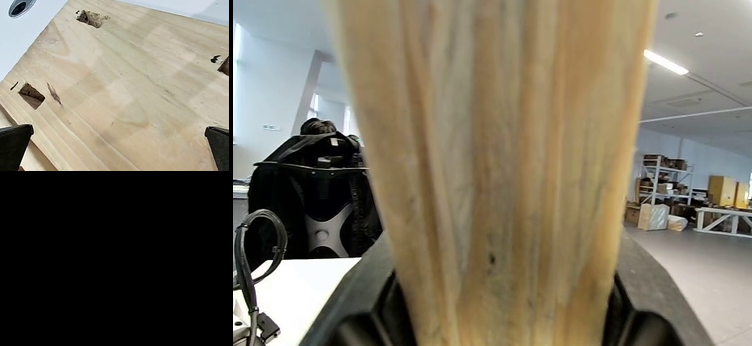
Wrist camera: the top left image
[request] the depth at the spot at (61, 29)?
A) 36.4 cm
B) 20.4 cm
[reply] B
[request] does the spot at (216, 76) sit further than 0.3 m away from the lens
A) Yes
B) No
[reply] B
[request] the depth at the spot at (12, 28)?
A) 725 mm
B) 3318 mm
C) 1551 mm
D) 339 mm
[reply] D
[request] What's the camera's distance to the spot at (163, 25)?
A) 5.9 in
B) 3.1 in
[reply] A
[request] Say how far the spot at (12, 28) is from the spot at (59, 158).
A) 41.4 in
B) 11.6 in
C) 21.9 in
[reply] B
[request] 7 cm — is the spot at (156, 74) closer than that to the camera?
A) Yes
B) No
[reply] B
